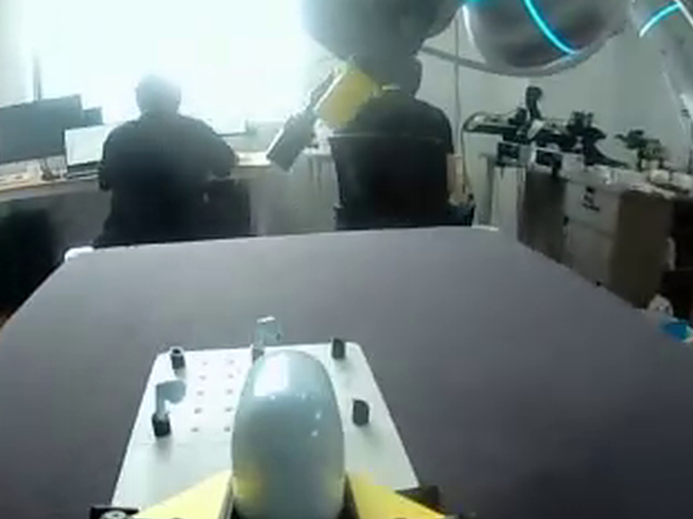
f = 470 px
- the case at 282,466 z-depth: 3.2 inches
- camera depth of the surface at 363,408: 10.6 inches
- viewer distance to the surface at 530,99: 79.8 inches
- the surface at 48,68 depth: 91.6 inches
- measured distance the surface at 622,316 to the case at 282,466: 18.9 inches
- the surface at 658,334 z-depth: 16.0 inches
